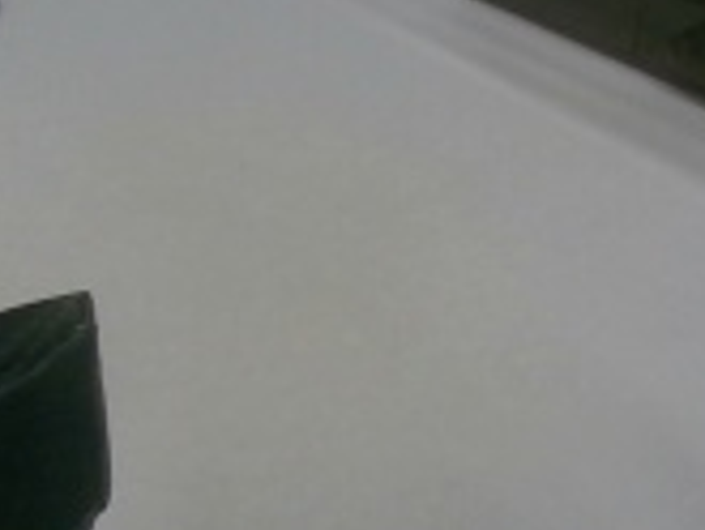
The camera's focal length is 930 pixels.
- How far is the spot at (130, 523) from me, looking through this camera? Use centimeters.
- Depth: 18.7 cm.
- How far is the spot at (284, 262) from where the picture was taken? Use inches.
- I'd say 9.6 in.
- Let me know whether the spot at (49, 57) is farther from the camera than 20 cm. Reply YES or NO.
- YES
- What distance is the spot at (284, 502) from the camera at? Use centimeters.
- I'd say 18.8 cm.
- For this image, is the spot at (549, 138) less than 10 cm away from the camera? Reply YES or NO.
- NO
